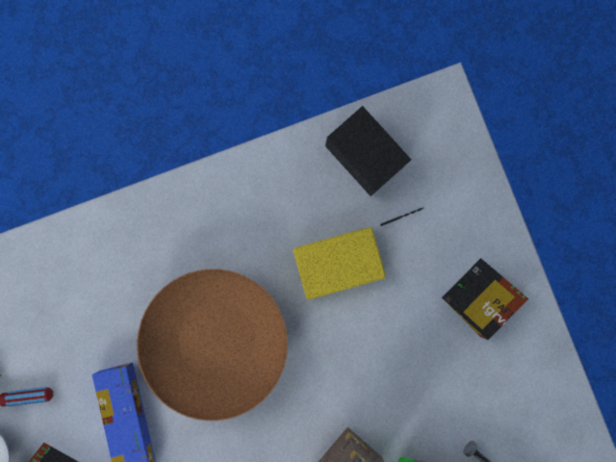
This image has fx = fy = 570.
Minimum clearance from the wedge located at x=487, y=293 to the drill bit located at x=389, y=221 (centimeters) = 9
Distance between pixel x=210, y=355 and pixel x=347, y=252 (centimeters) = 21
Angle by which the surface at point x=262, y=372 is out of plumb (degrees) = 55
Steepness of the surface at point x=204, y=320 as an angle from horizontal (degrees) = 0
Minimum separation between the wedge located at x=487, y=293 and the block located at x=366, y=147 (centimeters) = 15
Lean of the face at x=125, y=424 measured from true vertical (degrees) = 90
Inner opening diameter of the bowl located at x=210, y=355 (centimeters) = 17
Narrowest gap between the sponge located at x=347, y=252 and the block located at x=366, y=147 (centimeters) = 4
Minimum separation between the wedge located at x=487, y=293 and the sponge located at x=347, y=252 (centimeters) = 8
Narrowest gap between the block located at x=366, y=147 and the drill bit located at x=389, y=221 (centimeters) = 4
